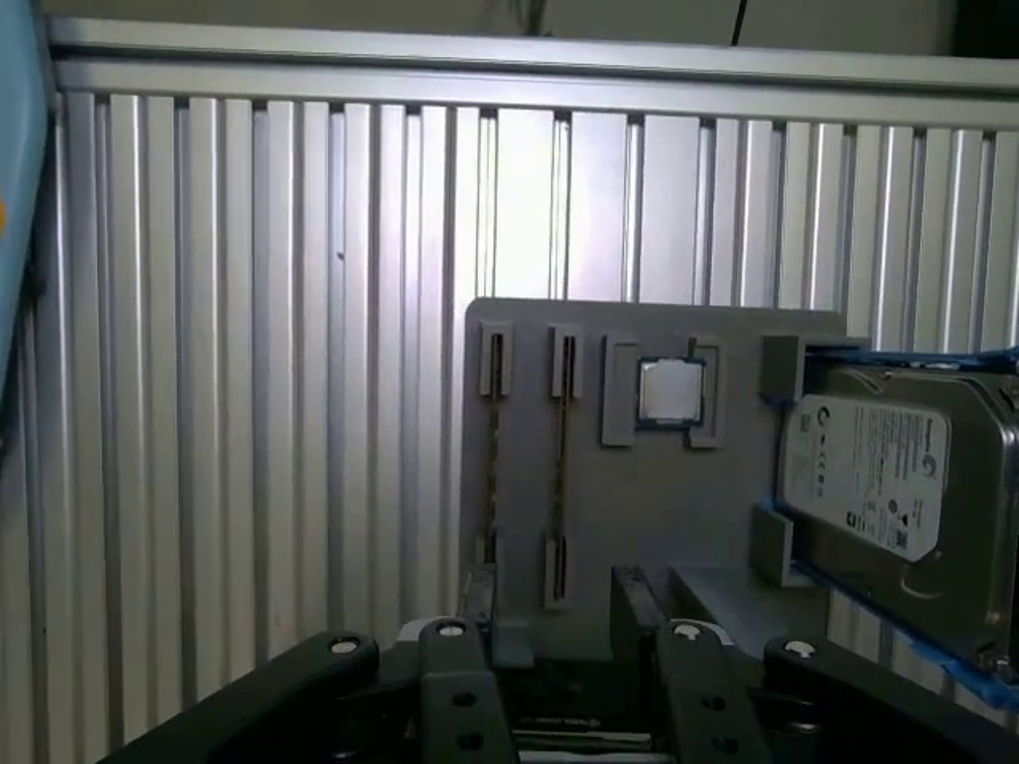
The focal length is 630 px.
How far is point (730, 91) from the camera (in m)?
0.334
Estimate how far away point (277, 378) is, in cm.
33.4
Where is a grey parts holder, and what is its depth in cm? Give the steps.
Location: (581, 486)
Opposite edges: (461, 480), (772, 491)
Apparent size = √((772 − 461)² + (491 − 480)²) = 311 px
True size ≈ 16.9 cm
Depth = focal length × true size / apparent size = 630 × 16.9 / 311 = 34.2 cm
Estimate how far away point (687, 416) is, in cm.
32.6
